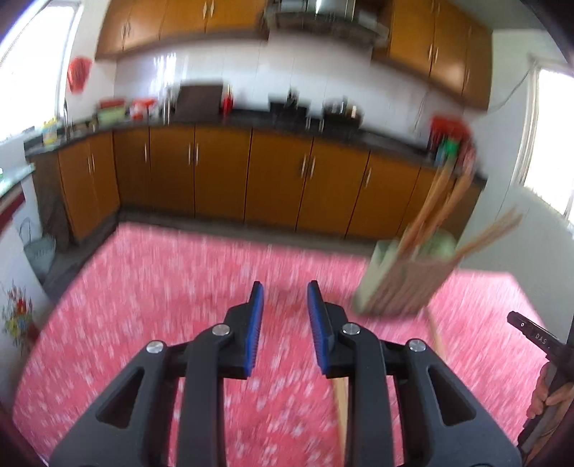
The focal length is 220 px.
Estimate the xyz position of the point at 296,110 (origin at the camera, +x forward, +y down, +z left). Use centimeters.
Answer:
(133.2, -84.4, -7.3)

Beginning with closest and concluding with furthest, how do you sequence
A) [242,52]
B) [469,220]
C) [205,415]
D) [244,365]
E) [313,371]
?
[205,415], [244,365], [313,371], [242,52], [469,220]

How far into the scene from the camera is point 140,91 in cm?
148.6

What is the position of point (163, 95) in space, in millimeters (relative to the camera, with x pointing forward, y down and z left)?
(1444, -1239, 1085)

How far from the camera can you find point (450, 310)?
1.139ft

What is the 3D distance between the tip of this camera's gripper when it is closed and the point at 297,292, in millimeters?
228

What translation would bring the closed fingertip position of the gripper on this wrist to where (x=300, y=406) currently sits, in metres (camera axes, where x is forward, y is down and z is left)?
(0.065, 0.160, -0.017)

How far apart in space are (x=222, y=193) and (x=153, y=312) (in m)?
1.297

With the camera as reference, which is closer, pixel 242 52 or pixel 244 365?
pixel 244 365

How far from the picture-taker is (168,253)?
367mm

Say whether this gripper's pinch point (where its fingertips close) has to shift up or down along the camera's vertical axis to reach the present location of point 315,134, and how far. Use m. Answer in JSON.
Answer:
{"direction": "up", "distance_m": 0.647}

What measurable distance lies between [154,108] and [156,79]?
13.04 inches

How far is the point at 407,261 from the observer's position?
244mm

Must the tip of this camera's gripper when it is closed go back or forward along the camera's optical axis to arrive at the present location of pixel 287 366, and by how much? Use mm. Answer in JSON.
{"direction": "forward", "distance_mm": 108}

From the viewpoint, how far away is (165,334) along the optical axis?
0.779ft

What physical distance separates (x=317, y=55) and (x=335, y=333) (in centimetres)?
201.9

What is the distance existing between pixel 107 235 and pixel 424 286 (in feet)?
6.191

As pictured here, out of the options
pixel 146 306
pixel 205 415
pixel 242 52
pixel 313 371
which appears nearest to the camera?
pixel 205 415

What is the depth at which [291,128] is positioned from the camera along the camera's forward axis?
49.57 inches

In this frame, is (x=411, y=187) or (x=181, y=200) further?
(x=181, y=200)

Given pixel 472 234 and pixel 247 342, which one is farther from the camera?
pixel 472 234

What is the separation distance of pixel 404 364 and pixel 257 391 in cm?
20.6

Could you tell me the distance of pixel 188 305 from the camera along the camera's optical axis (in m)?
0.288

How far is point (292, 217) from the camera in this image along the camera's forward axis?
156.1 centimetres

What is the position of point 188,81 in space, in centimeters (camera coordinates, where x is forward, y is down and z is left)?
(148.7, -137.8, 87.7)

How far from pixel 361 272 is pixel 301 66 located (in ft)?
5.861

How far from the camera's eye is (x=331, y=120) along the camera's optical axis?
140.7 cm
